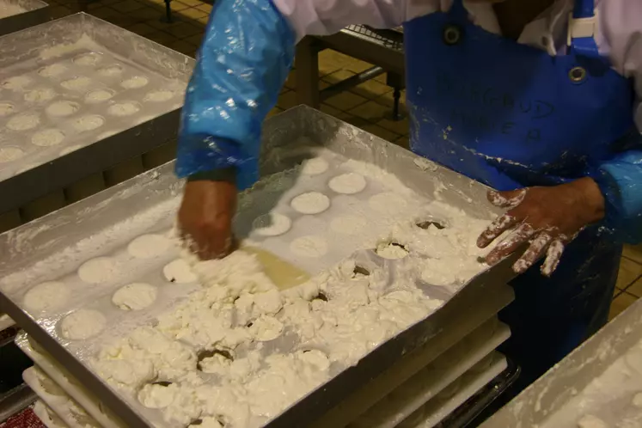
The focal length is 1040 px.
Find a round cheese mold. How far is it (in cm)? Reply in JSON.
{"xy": [46, 296], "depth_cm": 146.4}
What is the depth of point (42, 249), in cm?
154.3
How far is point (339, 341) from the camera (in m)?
1.362
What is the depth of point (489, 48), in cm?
153.6
